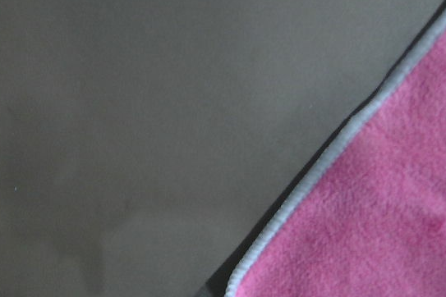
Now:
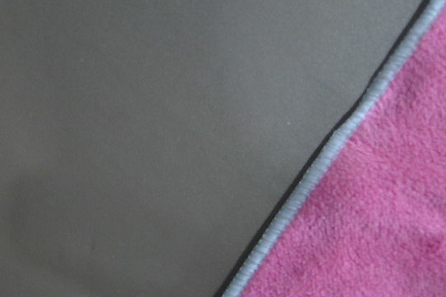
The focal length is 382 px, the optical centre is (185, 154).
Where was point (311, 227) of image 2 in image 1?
[325, 201]
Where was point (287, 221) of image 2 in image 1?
[304, 194]
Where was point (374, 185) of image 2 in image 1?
[385, 166]
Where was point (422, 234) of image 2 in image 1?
[426, 214]
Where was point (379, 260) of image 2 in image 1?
[385, 235]
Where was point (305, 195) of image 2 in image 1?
[322, 172]
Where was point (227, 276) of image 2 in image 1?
[246, 240]
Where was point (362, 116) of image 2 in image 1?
[378, 104]
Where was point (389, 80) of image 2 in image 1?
[406, 74]
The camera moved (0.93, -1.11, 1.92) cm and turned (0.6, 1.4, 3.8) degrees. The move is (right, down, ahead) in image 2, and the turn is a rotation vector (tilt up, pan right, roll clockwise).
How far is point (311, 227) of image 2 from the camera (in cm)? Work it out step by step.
Match in image 1: (325, 201)
Lens distortion: small
Corrected for the turn = (325, 201) rotated by (-0.6, -1.4, -3.8) degrees = (318, 196)
Parallax in y = 196 - 227 = -31 px
Pixels from centre = 196 - 154 = 42 px
Depth = (focal length * move down - pixels from centre * move ahead) / parallax = (382 * (-1.11) - 42 * 1.92) / (-31) = (-424.02 - 80.64) / (-31) = -504.66 / (-31) = 16.3 cm
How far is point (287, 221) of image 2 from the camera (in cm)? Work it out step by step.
Match in image 1: (304, 194)
Lens distortion: small
Corrected for the turn = (304, 194) rotated by (-0.6, -1.4, -3.8) degrees = (296, 190)
Parallax in y = 190 - 221 = -31 px
Pixels from centre = 190 - 154 = 36 px
Depth = (focal length * move down - pixels from centre * move ahead) / parallax = (382 * (-1.11) - 36 * 1.92) / (-31) = (-424.02 - 69.12) / (-31) = -493.14 / (-31) = 15.9 cm
